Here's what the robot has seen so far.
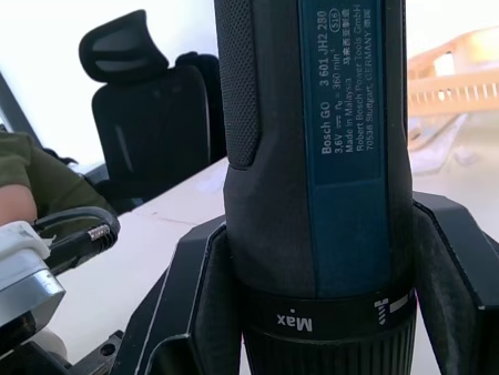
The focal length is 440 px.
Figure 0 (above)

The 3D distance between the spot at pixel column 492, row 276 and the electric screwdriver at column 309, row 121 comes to 0.04 meters.
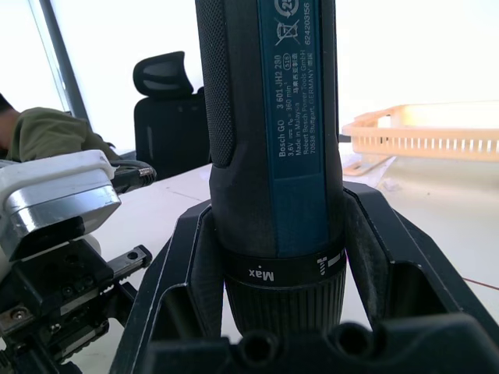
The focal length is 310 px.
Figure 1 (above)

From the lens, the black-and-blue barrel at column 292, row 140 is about 0.07 meters away.
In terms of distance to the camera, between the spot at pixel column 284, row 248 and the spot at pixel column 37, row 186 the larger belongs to the spot at pixel column 37, row 186.
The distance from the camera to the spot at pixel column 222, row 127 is 0.07 meters.
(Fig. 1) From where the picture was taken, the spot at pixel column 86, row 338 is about 0.15 meters away.
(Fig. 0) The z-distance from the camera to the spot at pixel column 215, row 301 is 0.07 meters.
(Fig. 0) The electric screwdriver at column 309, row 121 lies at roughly 0.07 meters from the camera.
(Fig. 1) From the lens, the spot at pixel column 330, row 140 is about 0.07 meters away.
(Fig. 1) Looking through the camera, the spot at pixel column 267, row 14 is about 0.06 meters away.
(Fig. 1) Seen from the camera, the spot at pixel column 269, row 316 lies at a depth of 0.08 meters.
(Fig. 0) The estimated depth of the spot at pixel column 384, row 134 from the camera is 0.07 meters.
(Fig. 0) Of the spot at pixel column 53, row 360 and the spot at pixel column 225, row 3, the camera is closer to the spot at pixel column 225, row 3.
